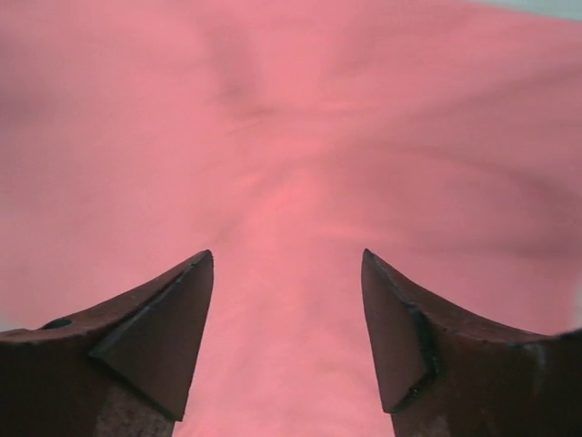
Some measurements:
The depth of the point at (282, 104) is 10in.
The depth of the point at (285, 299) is 11in.
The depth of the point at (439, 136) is 9in.
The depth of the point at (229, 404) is 12in.
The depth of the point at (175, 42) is 10in.
